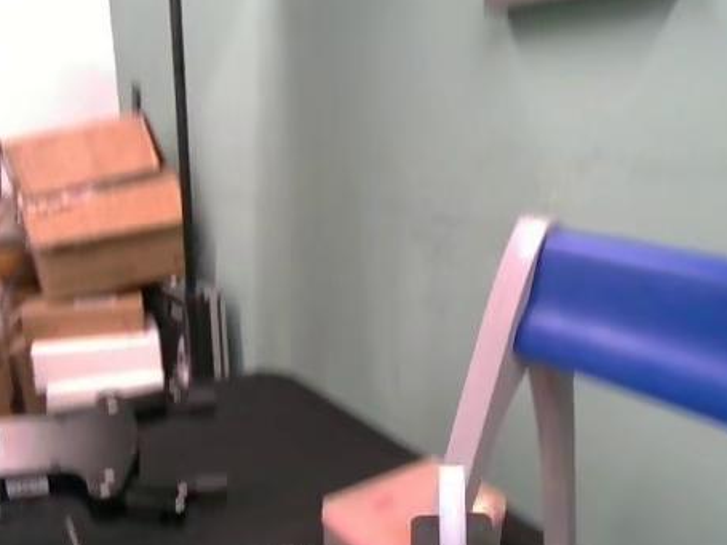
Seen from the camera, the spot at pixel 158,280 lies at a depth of 188.4 cm.
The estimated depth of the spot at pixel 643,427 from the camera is 72.2 cm.
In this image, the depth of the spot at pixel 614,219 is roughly 73.3 cm.
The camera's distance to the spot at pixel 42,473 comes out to 36.7 cm.
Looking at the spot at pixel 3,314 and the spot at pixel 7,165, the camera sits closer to the spot at pixel 7,165.
